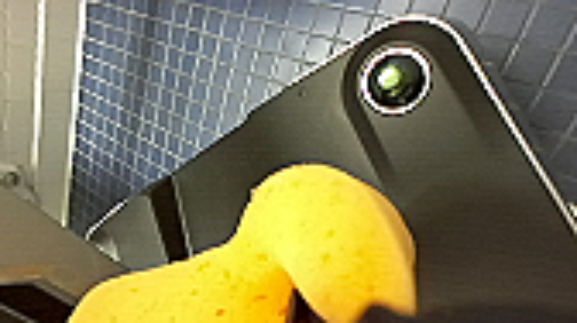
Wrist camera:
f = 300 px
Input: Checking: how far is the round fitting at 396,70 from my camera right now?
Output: approx. 234 millimetres
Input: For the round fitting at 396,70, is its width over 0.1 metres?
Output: nope
